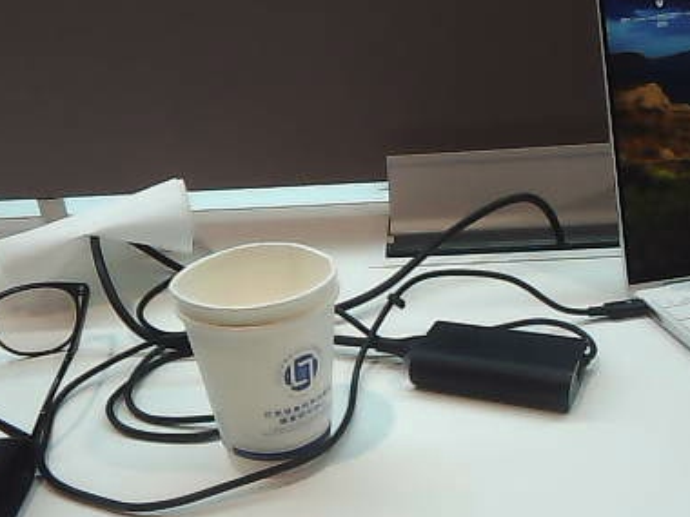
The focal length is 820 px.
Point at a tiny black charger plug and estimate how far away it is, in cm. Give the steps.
Pixel: (529, 369)
Edges: (410, 349), (580, 376)
Apparent span = √((580 − 410)² + (376 − 349)²) = 172 px
Real span ≈ 9.3 cm
Distance from the camera = focal length × real span / apparent span = 820 × 9.3 / 172 = 44.3 cm
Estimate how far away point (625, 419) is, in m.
0.42
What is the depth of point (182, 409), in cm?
45.7
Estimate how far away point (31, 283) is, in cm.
53.3
